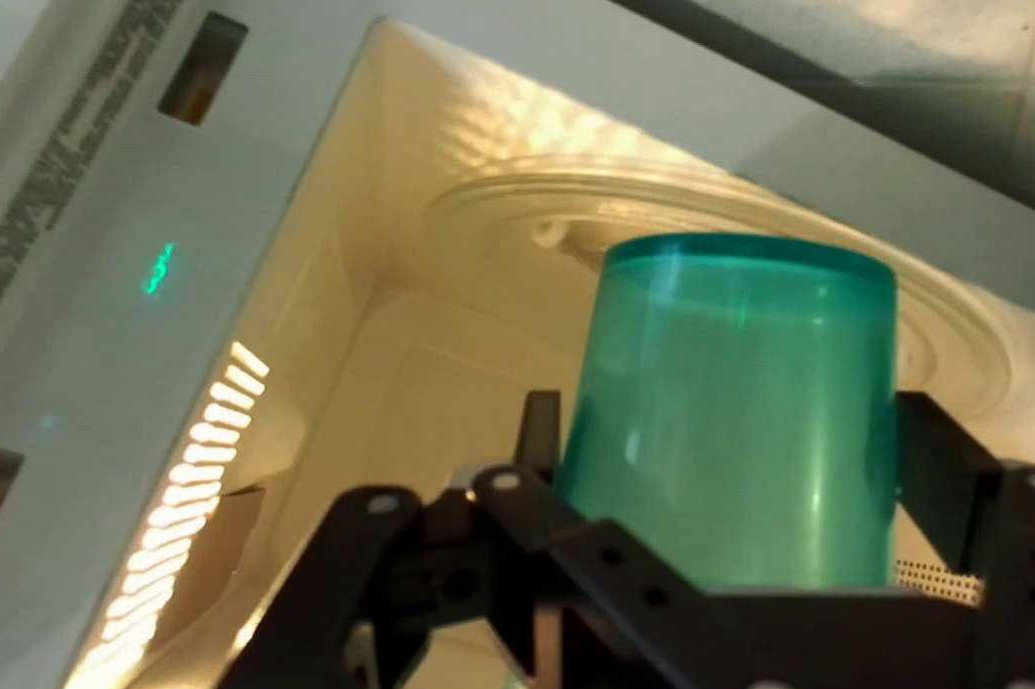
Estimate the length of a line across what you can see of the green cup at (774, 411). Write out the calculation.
Physical size ~ 6.7 cm
Opposite edges: (577, 408), (895, 414)
Size in the image = sqrt((895 - 577)**2 + (414 - 408)**2) = 318 px
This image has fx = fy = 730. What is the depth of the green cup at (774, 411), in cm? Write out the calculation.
Depth = focal length * physical size / size in the image = 730 * 6.7 / 318 = 15.4 cm
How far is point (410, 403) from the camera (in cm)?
42.3
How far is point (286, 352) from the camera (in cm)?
23.0
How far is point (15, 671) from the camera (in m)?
0.14
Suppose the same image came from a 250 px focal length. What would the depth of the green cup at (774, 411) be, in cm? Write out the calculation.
Depth = focal length * physical size / size in the image = 250 * 6.7 / 318 = 5.3 cm
